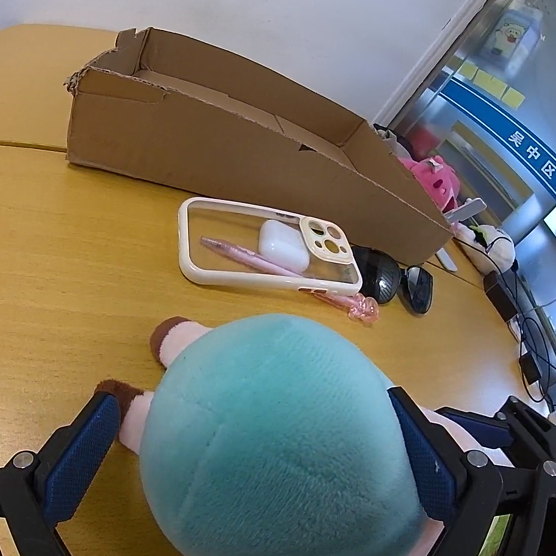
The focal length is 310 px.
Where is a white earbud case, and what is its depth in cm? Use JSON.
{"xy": [282, 247], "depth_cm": 23.4}
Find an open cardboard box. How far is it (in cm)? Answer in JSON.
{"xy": [232, 141], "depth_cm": 20.9}
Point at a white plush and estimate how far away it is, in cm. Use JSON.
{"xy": [490, 247], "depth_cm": 58.0}
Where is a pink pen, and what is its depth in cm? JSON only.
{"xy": [252, 262], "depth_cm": 22.8}
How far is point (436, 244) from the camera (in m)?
0.343
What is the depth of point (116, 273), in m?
0.180
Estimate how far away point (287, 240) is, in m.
0.237
